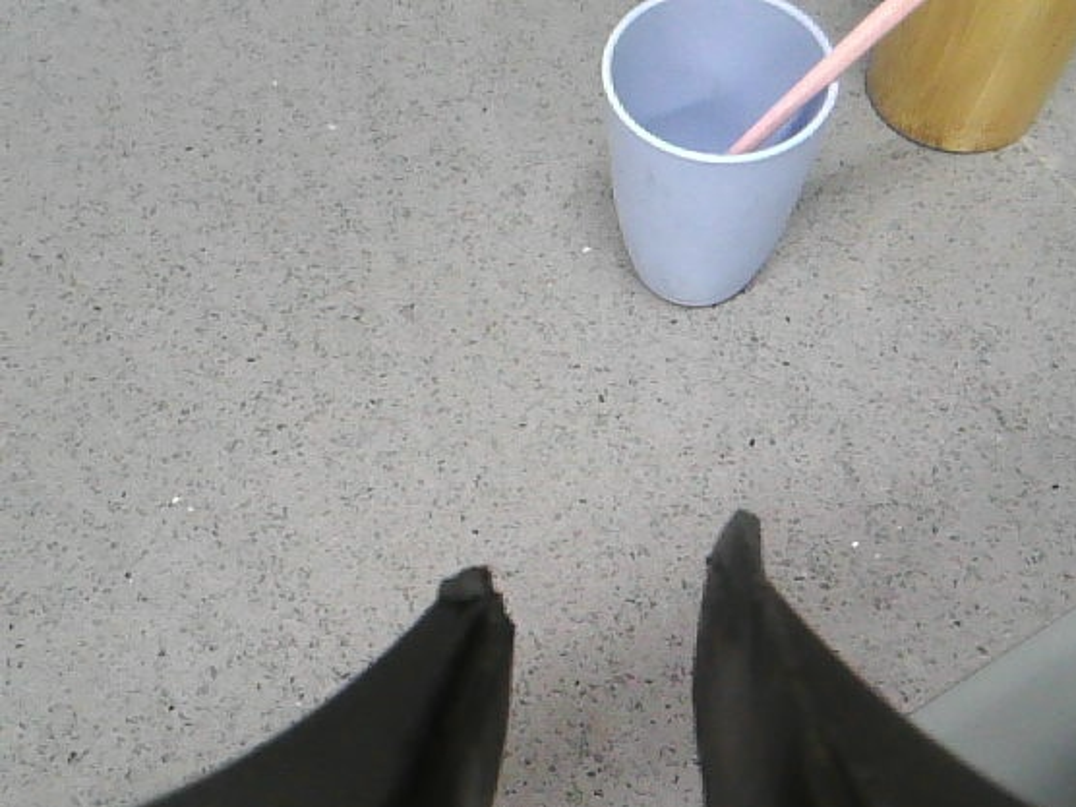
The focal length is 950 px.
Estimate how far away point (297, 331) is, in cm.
39.2
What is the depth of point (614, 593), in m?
0.34
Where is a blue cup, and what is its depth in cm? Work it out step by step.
Pixel: (705, 182)
Opposite edges: (610, 153), (817, 153)
Apparent size = 817 - 610 = 207 px
Actual size ≈ 6.9 cm
Distance = focal length · actual size / apparent size = 950 · 6.9 / 207 = 31.7 cm
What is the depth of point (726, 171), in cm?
30.1
